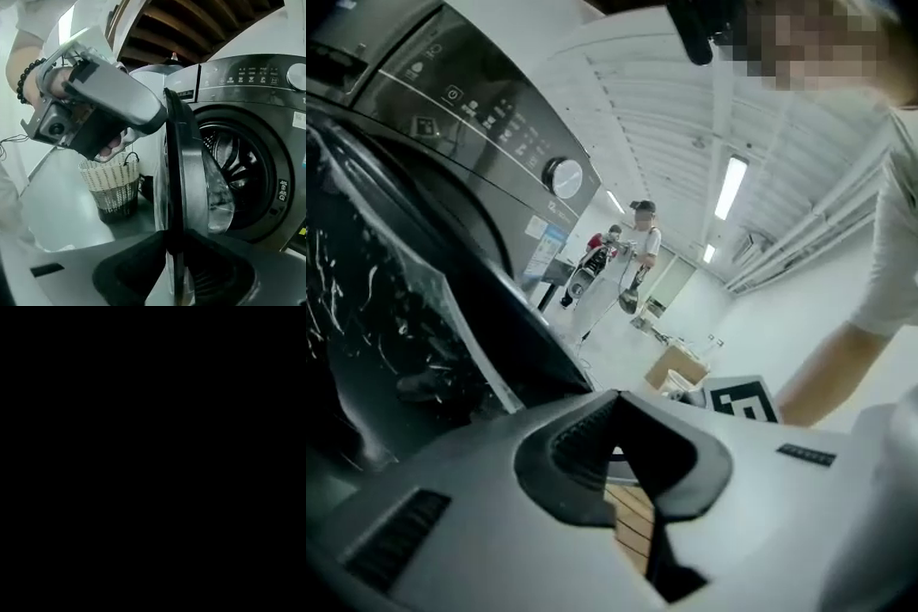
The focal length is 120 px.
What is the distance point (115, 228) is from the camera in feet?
2.367

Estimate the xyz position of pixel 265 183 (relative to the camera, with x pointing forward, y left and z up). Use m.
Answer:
(0.216, -0.283, -0.071)

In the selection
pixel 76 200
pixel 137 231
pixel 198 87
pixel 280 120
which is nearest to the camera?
pixel 280 120

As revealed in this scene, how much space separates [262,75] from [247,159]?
0.719ft

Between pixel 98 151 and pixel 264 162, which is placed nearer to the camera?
pixel 98 151

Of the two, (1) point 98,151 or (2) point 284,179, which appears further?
(2) point 284,179

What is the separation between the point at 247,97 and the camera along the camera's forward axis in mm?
227

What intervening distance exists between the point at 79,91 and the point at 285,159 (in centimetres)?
35.7

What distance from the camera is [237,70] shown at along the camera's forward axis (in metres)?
0.236

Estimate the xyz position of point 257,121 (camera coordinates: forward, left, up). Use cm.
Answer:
(21.8, -24.0, 8.5)

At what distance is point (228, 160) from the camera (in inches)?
12.54

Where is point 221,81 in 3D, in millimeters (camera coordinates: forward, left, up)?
(279, -179, 207)

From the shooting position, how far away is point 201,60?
5.304 ft

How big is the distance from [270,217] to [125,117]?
39.6 centimetres

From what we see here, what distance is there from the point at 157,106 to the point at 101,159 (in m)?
0.097

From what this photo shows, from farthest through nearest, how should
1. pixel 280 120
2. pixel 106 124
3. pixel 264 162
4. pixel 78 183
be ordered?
pixel 78 183
pixel 264 162
pixel 280 120
pixel 106 124

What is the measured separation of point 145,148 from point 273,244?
2.759ft

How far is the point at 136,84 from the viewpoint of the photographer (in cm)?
7.7

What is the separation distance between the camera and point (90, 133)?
12.9 centimetres

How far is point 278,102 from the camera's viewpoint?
6.62 inches

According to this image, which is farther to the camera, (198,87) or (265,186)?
(198,87)

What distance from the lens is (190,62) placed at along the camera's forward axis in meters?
1.640

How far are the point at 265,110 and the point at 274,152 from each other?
0.100 m
